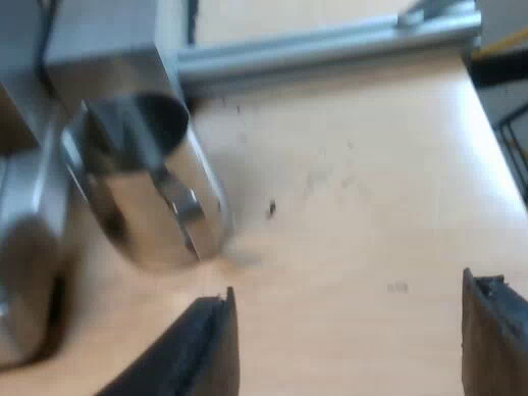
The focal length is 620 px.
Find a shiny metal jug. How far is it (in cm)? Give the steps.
Location: (161, 224)
Endpoints: (109, 100), (184, 263)
Apparent size = √((184 - 109)² + (263 - 100)²) = 179 px
Physical size ≈ 10.7 cm
Depth = focal length × physical size / apparent size = 620 × 10.7 / 179 = 37.1 cm
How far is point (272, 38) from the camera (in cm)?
50.0
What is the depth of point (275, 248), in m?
0.396
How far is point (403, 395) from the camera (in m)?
0.323
